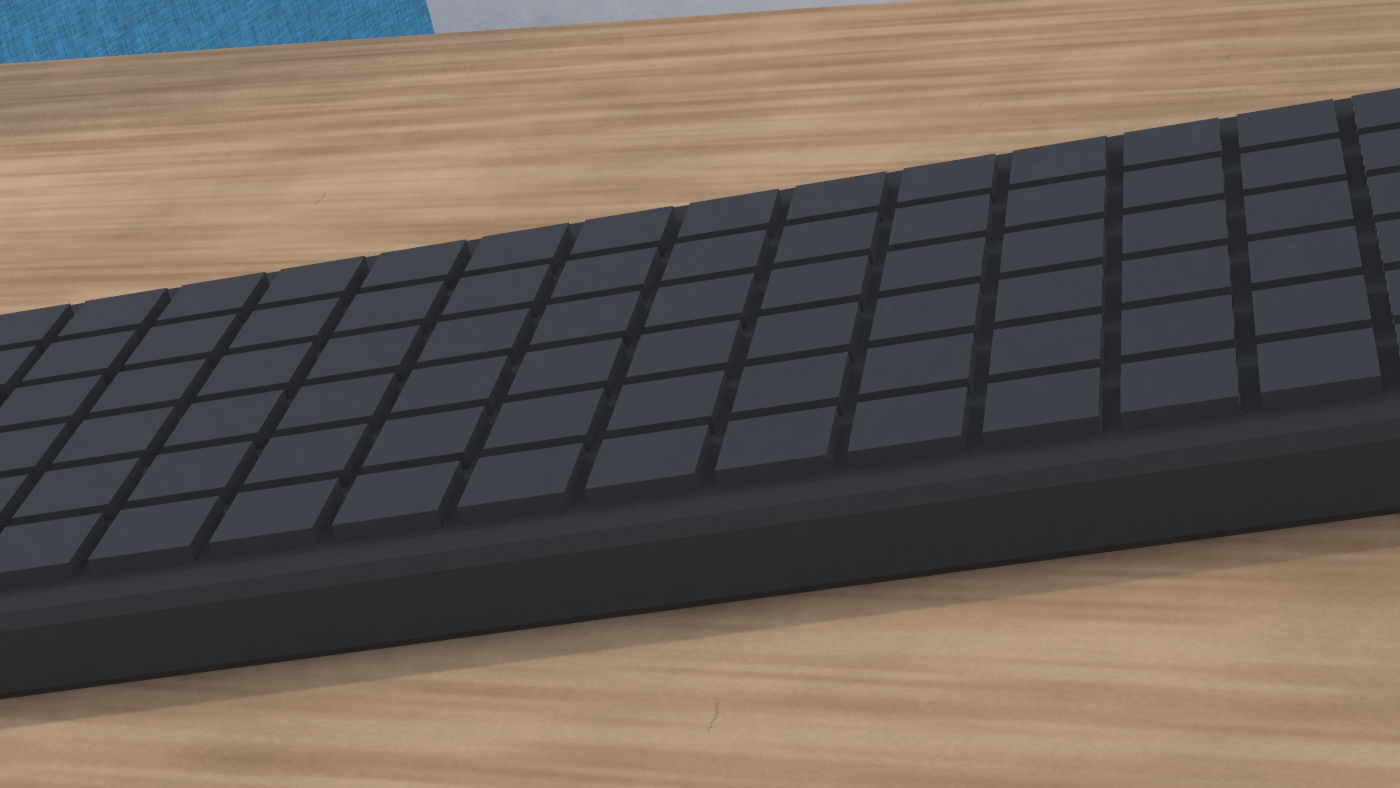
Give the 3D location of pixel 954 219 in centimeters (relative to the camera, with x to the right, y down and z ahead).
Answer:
(4.1, -2.8, 49.0)

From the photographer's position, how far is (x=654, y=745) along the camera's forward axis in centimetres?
39.0

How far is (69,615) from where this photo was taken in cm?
43.6

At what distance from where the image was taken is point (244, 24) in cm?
210.2

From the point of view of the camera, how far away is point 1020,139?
56.8cm

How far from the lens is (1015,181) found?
19.67 inches

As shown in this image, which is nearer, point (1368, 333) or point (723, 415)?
point (1368, 333)

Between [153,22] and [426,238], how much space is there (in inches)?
58.05

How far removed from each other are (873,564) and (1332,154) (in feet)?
0.39

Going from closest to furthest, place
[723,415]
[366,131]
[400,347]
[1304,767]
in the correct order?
[1304,767] → [723,415] → [400,347] → [366,131]

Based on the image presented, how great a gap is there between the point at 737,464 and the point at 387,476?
5.7cm

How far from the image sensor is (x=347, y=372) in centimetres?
48.7

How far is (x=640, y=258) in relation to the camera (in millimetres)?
506

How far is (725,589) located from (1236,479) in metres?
0.07

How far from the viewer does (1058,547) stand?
16.11 inches

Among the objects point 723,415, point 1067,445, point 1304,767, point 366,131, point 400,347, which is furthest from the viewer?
point 366,131

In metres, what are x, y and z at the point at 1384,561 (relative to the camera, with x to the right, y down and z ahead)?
(0.089, 0.022, 0.392)

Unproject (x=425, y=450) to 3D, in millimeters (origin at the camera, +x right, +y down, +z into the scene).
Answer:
(-41, 8, 451)

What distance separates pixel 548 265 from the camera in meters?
0.51

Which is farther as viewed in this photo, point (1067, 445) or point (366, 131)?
point (366, 131)

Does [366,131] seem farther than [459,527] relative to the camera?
Yes

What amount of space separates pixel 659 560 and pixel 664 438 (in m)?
0.02

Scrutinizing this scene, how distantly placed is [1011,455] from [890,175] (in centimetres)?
12.2
